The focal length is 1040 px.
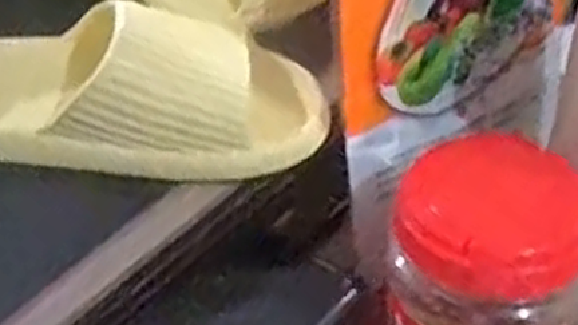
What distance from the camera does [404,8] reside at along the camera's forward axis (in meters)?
0.491

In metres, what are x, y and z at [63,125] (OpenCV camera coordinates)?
(-0.106, -0.018, 0.488)

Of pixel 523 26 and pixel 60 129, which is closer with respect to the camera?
pixel 60 129

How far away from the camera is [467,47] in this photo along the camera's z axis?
1.764ft

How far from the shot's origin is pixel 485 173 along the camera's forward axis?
469 millimetres

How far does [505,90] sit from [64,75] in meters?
0.238

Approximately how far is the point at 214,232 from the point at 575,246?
0.176 m

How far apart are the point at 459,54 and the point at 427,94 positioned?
0.089 ft

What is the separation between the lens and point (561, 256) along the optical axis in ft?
1.481

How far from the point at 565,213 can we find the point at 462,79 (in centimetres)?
11.5

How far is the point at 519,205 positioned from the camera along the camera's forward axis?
0.459m

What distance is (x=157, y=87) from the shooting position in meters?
0.486

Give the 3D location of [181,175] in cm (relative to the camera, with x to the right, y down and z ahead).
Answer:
(-5.2, 0.6, 50.3)

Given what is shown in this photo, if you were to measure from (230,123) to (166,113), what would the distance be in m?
0.031

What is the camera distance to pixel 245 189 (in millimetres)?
529

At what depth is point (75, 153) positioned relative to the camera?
49.9cm

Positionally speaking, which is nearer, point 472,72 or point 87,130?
point 87,130

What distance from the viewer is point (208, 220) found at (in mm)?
516

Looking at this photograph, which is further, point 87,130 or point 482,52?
point 482,52

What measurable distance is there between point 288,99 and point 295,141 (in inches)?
0.84

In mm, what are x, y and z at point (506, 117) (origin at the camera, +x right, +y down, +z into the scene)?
(120, -25, 576)
